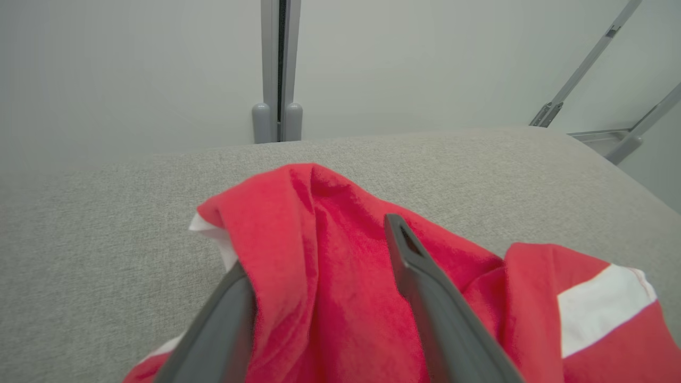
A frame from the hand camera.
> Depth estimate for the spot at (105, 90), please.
44.0 centimetres
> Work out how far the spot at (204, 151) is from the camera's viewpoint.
26.9 centimetres
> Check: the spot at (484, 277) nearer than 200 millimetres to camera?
yes
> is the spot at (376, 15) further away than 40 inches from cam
no
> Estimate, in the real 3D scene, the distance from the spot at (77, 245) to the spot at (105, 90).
40.8 centimetres
